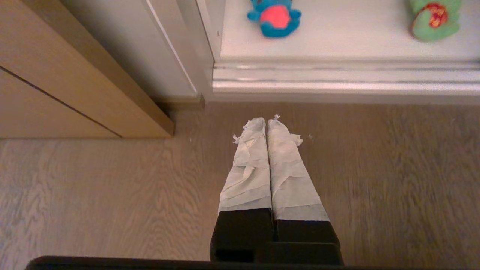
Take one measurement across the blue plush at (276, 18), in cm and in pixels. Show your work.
Real size ~ 14.3 cm
Edges: (248, 18), (299, 18)
Size in pixels = 299 - 248 = 51 px
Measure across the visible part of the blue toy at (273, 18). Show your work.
Real size ~ 14.3 cm
Edges: (248, 18), (299, 18)
Size in pixels = 299 - 248 = 51 px
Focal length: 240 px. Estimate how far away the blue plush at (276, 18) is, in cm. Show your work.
Depth = focal length * real size / size in pixels = 240 * 14.3 / 51 = 67.3 cm
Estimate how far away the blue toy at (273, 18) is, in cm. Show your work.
Depth = focal length * real size / size in pixels = 240 * 14.3 / 51 = 67.3 cm
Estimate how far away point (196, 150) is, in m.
0.717
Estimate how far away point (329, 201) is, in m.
0.643
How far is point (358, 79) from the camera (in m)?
0.671
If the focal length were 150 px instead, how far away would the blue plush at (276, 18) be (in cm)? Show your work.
Depth = focal length * real size / size in pixels = 150 * 14.3 / 51 = 42.1 cm
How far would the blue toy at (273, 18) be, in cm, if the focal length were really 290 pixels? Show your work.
Depth = focal length * real size / size in pixels = 290 * 14.3 / 51 = 81.3 cm
